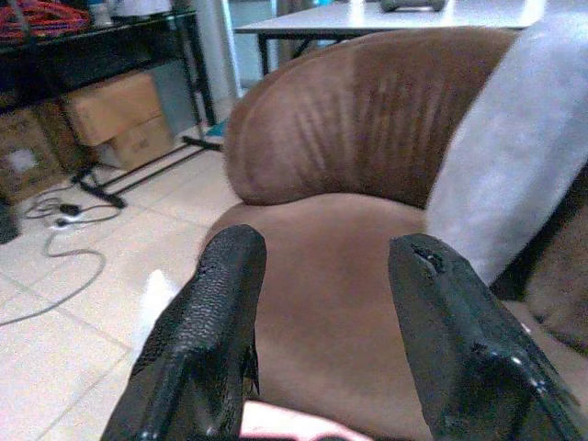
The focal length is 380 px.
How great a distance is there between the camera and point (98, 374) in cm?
101.4

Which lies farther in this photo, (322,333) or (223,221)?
(223,221)

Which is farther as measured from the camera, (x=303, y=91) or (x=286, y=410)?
(x=303, y=91)

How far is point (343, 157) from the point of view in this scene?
92.1cm

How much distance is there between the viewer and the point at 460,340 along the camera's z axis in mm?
62

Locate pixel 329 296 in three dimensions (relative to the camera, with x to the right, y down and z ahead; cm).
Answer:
(5.1, 12.8, 63.6)

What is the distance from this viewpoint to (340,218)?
83.5cm

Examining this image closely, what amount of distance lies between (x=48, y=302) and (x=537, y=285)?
1407 millimetres

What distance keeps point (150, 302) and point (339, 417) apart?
15.74 inches

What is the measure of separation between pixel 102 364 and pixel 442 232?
0.973m

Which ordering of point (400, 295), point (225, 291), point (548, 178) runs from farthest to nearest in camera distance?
point (548, 178) → point (400, 295) → point (225, 291)

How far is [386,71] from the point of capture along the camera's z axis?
84.9cm

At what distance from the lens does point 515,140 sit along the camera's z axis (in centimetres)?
48.5

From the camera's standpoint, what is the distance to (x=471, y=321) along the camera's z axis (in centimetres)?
6.3

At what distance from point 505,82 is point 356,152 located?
1.374 ft

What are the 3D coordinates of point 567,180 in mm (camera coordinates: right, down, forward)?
(362, -55, 503)

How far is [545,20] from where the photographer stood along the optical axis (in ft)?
1.744

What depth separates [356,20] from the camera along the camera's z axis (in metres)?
1.097

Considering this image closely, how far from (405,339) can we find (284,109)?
83.4cm

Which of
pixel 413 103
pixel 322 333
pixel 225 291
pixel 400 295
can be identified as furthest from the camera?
pixel 413 103

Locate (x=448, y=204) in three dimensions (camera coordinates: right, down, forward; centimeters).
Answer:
(24.2, -2.7, 60.3)

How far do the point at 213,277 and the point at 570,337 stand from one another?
0.649 meters

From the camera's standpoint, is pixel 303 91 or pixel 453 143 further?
pixel 303 91
